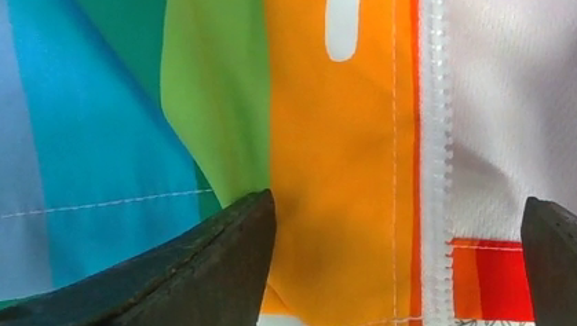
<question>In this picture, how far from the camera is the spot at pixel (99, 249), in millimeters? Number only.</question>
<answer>160</answer>
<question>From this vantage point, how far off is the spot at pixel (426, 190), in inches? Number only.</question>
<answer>5.7</answer>
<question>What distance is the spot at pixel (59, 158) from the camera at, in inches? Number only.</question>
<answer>6.1</answer>
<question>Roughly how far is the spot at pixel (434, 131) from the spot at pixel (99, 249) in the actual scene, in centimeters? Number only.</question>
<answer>8.8</answer>
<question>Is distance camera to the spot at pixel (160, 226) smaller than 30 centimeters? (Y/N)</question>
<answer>Y</answer>
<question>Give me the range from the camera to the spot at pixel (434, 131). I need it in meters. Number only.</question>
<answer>0.142</answer>
